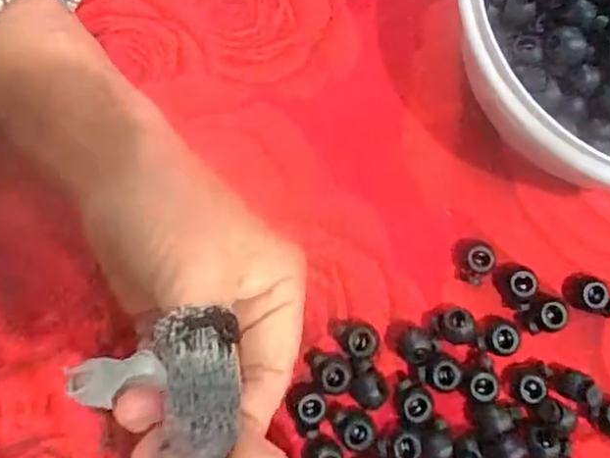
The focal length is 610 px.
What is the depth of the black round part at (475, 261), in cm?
27.6
